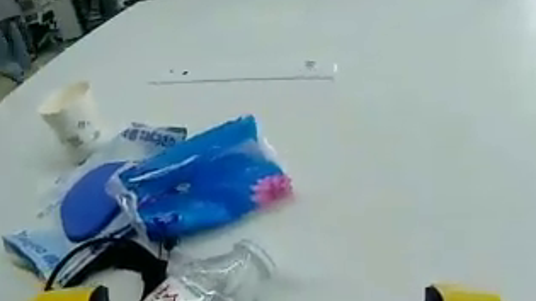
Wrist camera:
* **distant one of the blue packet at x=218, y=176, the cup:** the cup
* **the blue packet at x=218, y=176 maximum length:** 138 millimeters
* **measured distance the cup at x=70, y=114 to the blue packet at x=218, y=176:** 211 millimeters
